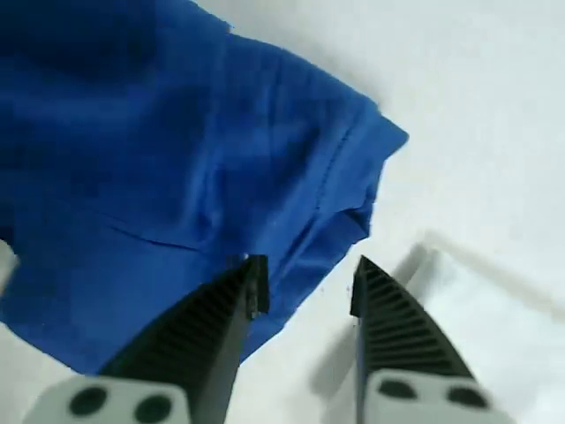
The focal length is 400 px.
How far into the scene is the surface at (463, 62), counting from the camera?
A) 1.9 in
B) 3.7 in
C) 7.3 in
C
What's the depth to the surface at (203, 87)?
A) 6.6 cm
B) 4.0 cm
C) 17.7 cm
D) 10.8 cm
C
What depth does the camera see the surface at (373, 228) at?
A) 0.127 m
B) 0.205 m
B
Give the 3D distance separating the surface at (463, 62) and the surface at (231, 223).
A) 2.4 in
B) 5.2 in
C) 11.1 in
B
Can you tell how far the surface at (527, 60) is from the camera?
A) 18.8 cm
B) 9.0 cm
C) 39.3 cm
A
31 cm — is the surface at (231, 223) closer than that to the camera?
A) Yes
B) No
A
